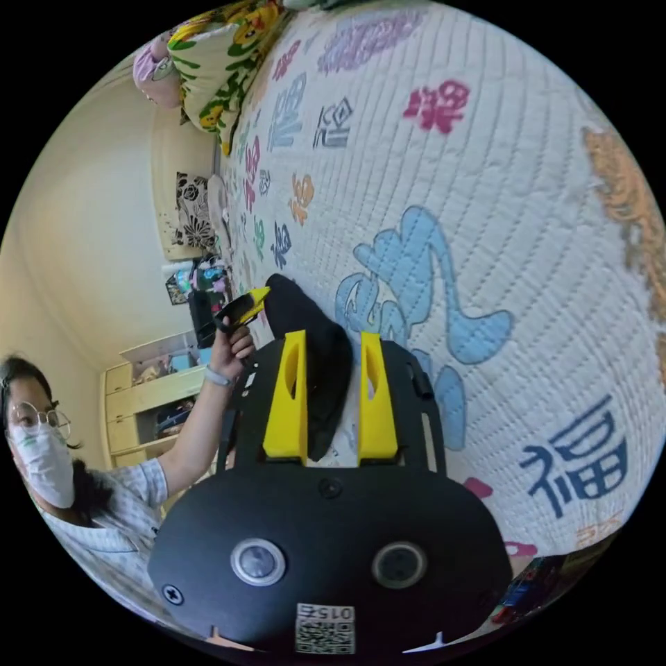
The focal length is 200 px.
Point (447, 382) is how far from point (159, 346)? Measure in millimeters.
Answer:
About 2387 mm
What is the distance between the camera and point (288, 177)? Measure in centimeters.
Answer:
About 15.6 cm
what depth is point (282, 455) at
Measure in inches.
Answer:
About 2.3 in
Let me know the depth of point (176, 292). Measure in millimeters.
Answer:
About 1287 mm
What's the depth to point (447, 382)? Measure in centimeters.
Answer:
About 8.4 cm
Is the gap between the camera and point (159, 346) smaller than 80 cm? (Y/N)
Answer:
N
